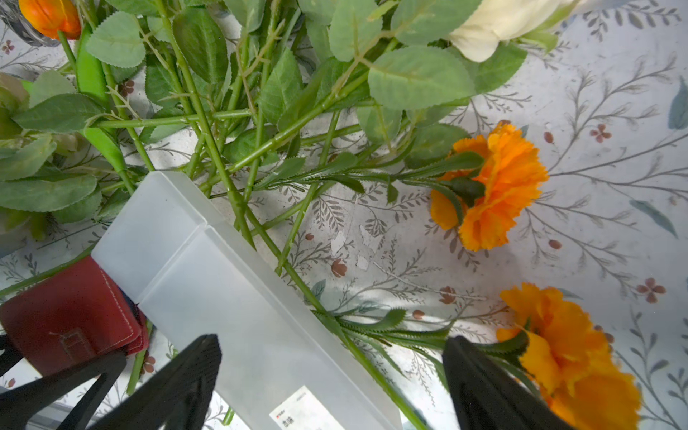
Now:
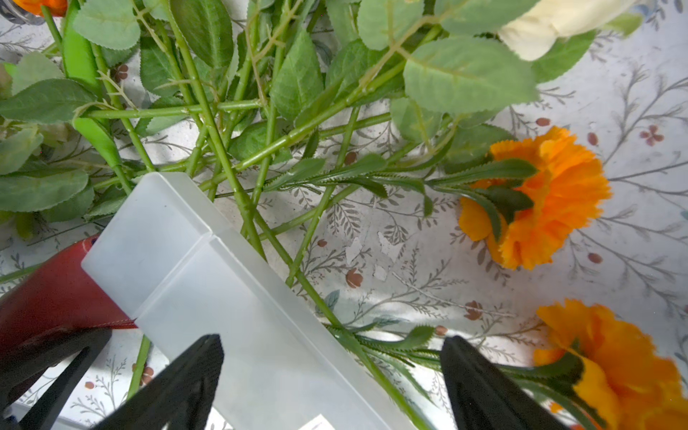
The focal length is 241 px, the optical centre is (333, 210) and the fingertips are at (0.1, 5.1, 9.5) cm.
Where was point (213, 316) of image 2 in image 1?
[208, 302]
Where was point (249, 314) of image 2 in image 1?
[240, 299]
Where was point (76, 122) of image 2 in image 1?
[86, 131]
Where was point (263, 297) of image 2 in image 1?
[254, 281]
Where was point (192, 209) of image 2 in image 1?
[189, 202]
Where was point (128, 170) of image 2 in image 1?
[132, 174]
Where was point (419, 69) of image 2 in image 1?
[380, 75]
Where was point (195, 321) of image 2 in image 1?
[192, 304]
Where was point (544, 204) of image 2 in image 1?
[493, 188]
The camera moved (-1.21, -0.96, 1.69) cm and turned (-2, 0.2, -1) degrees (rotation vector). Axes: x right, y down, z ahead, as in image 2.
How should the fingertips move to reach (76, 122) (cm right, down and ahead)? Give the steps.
Same point in image 1: (86, 131)
Lens distortion: small
With the camera's turn undone = (86, 131) rotated by (2, -0.2, 1) degrees = (83, 117)
Shift in x = 83 − 76 = 7 px, too small to triangulate
Estimated depth ≈ 16.4 cm
Right of the camera ≈ -17.6 cm
Down from the camera ≈ -5.6 cm
From the fingertips = (right, down, depth) − fingertips = (-17.6, -5.6, 16.4) − (0.1, 5.1, 9.5) = (-17.7, -10.7, 6.9) cm
Would closing now pinch that exact spot? no
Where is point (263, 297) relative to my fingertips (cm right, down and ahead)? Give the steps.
Same point in image 1: (254, 281)
Lens distortion: small
With the camera's turn undone = (254, 281) rotated by (2, -0.2, 1) degrees = (253, 271)
Shift in y = 271 − 297 = -26 px
Pixels from centre = 271 − 210 = 61 px
Depth = (focal length × move down − pixels from centre × move ahead) ÷ shift = (241 × (-0.96) − 61 × 1.69) ÷ (-26) = (-231.36 − 103.09) ÷ (-26) = -334.45 ÷ (-26) = 12.9 cm
Right of the camera ≈ -3.7 cm
Down from the camera ≈ 4.3 cm
From the fingertips = (right, down, depth) − fingertips = (-3.7, 4.3, 12.9) − (0.1, 5.1, 9.5) = (-3.8, -0.8, 3.4) cm
Would closing now pinch that exact spot? no
